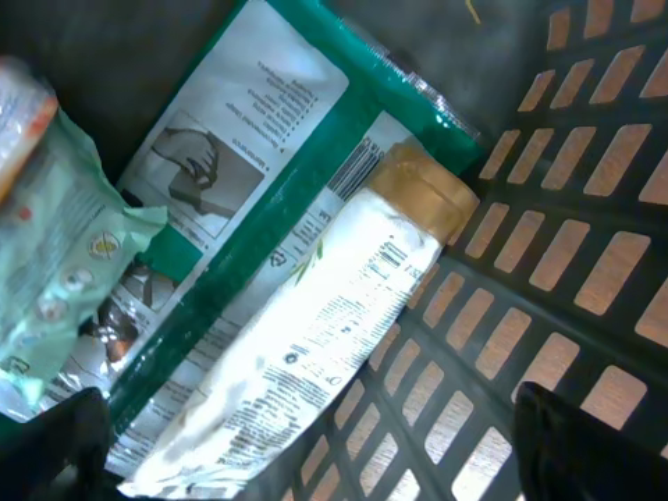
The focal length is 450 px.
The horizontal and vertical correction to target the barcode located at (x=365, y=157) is 3 centimeters right and 1 centimeter up.
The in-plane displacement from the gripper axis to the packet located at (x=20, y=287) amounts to 13 centimeters left and 3 centimeters down.
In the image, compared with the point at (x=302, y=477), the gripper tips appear higher.
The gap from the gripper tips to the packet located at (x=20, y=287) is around 17 centimeters.
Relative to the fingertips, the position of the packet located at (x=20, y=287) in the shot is higher.
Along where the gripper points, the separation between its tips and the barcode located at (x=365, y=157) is 15 centimeters.
